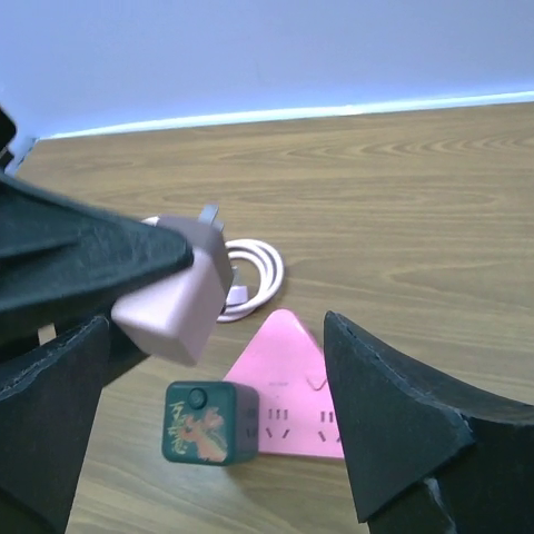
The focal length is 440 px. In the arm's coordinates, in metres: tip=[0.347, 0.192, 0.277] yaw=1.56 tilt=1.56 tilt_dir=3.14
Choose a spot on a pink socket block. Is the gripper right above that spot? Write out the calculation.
Pink socket block: at (280, 362)
Where the gripper would land: (342, 489)
Offset right in the picture ≈ -0.028 m
Offset up in the picture ≈ 0.089 m
Picture right, in the arm's axes = (cos(yaw), sin(yaw)) = (cos(1.56), sin(1.56)) = (0.011, 1.000)
Picture up, in the arm's axes = (-sin(yaw), cos(yaw)) = (-1.000, 0.011)
Move = offset right × picture right + offset up × picture up = -0.028 × (0.011, 1.000) + 0.089 × (-1.000, 0.011) = (-0.089, -0.027) m
Goal = tip + move = (0.347, 0.192) + (-0.089, -0.027) = (0.258, 0.165) m
Length of the move = √((-0.089)² + (-0.027)²) = 0.093 m
Lined up (within 0.02 m)? 0.093 ≥ 0.02, so no
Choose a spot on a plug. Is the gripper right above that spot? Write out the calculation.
Plug: at (167, 317)
Where the gripper would land: (342, 489)
Offset right in the picture ≈ -0.013 m
Offset up in the picture ≈ 0.001 m
Picture right, in the arm's axes = (cos(yaw), sin(yaw)) = (cos(1.56), sin(1.56)) = (0.011, 1.000)
Picture up, in the arm's axes = (-sin(yaw), cos(yaw)) = (-1.000, 0.011)
Move = offset right × picture right + offset up × picture up = -0.013 × (0.011, 1.000) + 0.001 × (-1.000, 0.011) = (-0.001, -0.013) m
Goal = tip + move = (0.347, 0.192) + (-0.001, -0.013) = (0.346, 0.179) m
Length of the move = √((-0.001)² + (-0.013)²) = 0.013 m
Lined up (within 0.02 m)? 0.013 < 0.02, so yes
